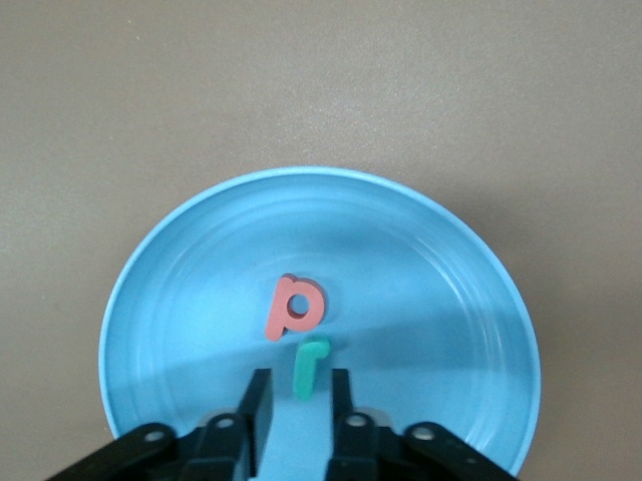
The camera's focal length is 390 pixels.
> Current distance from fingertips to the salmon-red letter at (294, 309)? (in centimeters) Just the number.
3.8
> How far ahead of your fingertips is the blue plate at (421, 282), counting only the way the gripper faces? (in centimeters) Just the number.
1.6
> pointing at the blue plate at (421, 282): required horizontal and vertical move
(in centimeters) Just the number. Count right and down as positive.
[+5.5, -4.4]
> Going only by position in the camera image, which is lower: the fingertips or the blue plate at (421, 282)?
the fingertips
